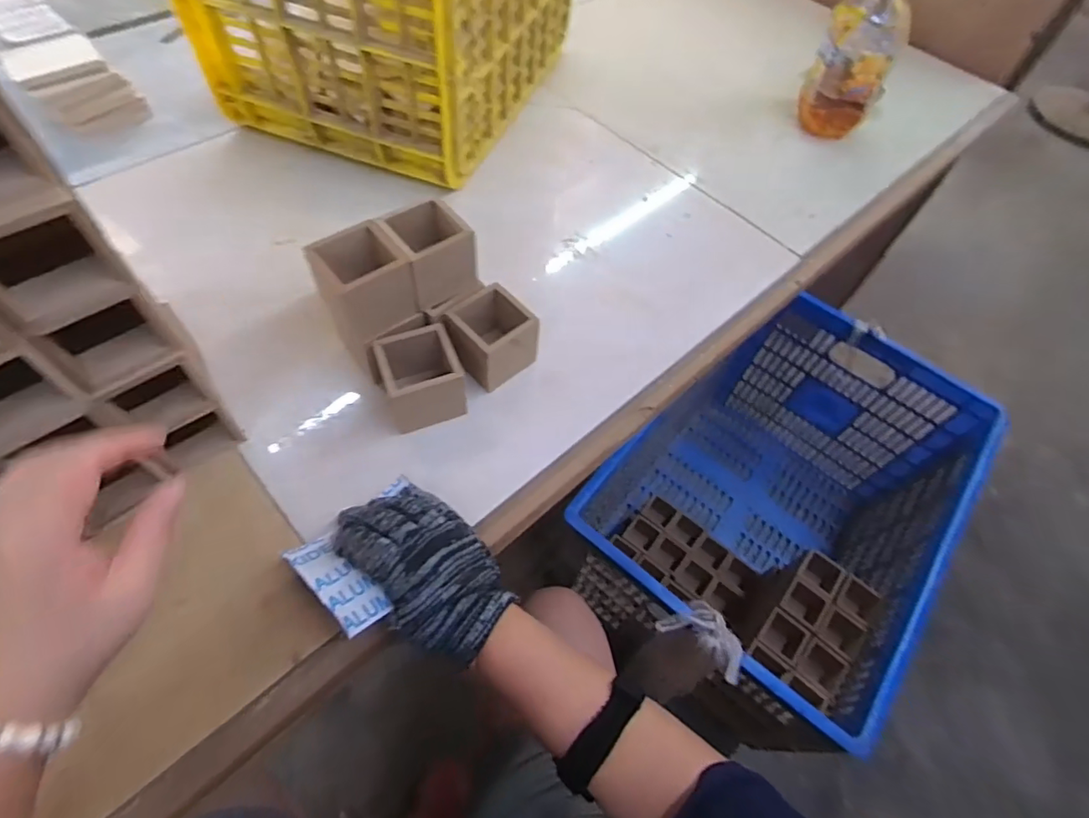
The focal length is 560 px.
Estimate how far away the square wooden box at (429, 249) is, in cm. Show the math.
Edge pixels: (418, 203), (460, 296)
Real size ~ 8.9 cm
Size in the image = sqrt((460 - 418)**2 + (296 - 203)**2) = 102 px
Depth = focal length * real size / size in the image = 560 * 8.9 / 102 = 48.9 cm
